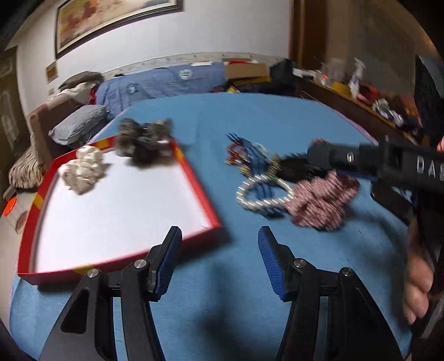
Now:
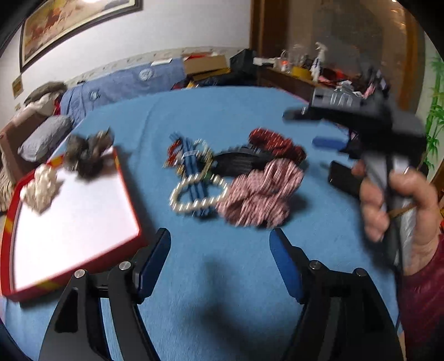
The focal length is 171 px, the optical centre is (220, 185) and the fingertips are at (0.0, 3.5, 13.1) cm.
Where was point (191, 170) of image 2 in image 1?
[257, 170]
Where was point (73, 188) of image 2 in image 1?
[123, 173]
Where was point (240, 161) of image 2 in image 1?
[301, 167]
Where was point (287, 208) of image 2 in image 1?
[344, 214]
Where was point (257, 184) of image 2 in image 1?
[320, 189]
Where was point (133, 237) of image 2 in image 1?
[205, 230]
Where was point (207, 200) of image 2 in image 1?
[274, 200]
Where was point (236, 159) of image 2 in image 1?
[297, 165]
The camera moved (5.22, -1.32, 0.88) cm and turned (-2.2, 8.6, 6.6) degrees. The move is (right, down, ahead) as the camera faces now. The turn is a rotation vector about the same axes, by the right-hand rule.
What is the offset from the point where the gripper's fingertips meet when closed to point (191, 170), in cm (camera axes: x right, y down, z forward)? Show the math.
In image 1: (257, 170)
Lens distortion: small
With the camera's turn undone = (257, 170) rotated by (2.2, -8.6, -6.6) degrees = (229, 161)
Parallax in x = 229 - 191 = 38 px
Pixels from centre = 229 - 220 = 9 px
Depth = (focal length · move right - pixels from centre · move ahead) / parallax = (171 · 5.22 - 9 · 0.88) / 38 = (892.62 - 7.92) / 38 = 884.7 / 38 = 23.3 cm
Right of the camera ≈ -4.1 cm
Down from the camera ≈ -2.1 cm
From the fingertips = (right, down, depth) - fingertips = (-4.1, -2.1, 23.3) - (0.0, 3.5, 13.1) = (-4.1, -5.6, 10.2) cm
If I closed now, would that point be between the fingertips? no
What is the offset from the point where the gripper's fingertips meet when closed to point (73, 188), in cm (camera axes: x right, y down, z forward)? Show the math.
In image 1: (123, 173)
Lens distortion: too large to triangulate
Depth by eye ≈ 20.6 cm
Right of the camera ≈ -24.5 cm
Down from the camera ≈ 0.4 cm
From the fingertips = (right, down, depth) - fingertips = (-24.5, 0.4, 20.6) - (0.0, 3.5, 13.1) = (-24.5, -3.1, 7.5) cm
If I closed now, would that point be between the fingertips? no
